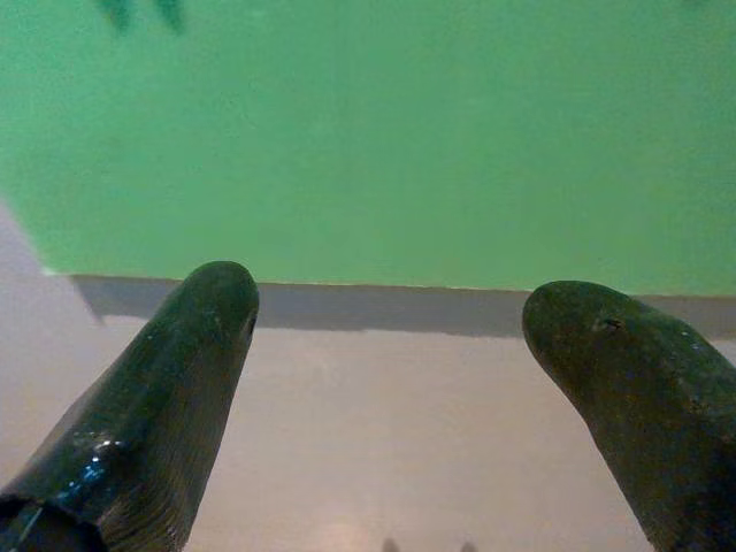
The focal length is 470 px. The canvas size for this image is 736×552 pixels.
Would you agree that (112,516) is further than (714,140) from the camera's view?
No

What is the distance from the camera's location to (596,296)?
3.31 inches

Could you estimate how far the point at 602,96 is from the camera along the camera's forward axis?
0.173 metres

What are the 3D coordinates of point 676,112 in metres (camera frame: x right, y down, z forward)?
(0.117, -0.060, 0.176)

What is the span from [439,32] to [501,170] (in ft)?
0.200

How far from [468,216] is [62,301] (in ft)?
0.777

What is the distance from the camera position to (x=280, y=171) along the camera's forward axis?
202mm

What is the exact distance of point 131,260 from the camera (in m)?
0.242

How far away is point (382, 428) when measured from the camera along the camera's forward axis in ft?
1.111

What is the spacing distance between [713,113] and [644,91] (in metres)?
0.029

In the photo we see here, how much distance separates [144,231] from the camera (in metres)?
0.229

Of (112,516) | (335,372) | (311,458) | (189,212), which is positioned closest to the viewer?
(112,516)

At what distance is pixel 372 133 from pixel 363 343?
0.442 ft

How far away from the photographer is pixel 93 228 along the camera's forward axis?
230 mm

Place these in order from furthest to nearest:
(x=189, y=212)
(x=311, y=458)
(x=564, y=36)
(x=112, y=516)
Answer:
(x=311, y=458), (x=189, y=212), (x=564, y=36), (x=112, y=516)

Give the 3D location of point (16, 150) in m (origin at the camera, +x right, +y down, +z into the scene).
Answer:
(-0.155, -0.053, 0.205)

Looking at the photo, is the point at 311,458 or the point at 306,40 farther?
the point at 311,458

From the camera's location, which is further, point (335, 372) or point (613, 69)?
point (335, 372)

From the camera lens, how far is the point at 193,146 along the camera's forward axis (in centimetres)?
19.8

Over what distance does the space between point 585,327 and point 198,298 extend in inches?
2.64

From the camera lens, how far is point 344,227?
21.9 centimetres

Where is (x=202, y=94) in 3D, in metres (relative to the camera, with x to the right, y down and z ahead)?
(-0.065, -0.069, 0.183)

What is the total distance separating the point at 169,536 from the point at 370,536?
1.557 feet
